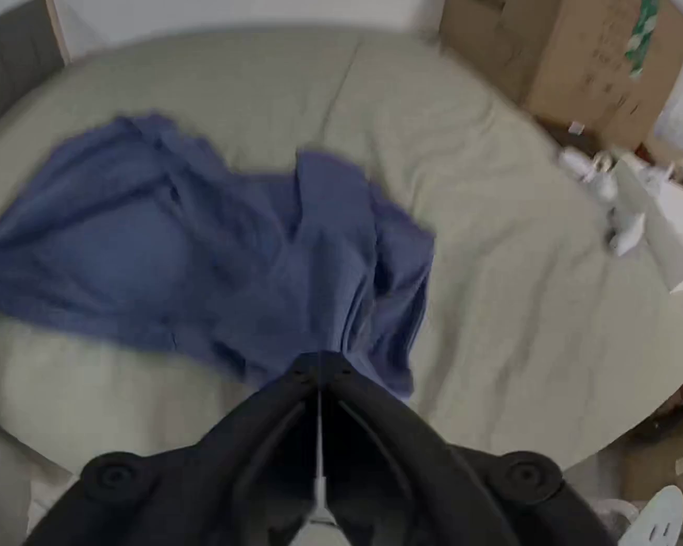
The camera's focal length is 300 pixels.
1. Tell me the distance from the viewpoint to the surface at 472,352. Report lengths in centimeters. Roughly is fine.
21
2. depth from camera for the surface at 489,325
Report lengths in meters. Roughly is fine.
0.22
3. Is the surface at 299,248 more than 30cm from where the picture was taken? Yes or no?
No.
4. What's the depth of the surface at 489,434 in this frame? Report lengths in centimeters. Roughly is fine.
18
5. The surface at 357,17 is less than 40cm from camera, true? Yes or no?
No.
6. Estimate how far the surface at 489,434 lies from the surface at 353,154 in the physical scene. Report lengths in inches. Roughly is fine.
11
